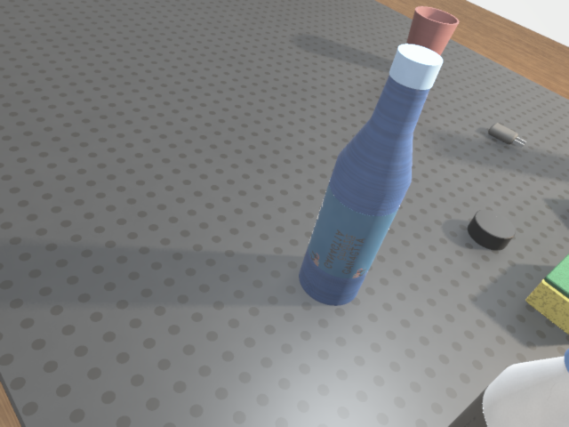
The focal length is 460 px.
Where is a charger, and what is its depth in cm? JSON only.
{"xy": [506, 135], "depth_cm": 73.1}
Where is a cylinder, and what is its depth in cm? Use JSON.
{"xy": [491, 229], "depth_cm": 52.7}
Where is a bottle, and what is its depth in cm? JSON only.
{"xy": [368, 183], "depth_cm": 33.6}
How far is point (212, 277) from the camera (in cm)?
42.5
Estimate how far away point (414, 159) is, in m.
0.649
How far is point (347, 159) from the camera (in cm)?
34.5
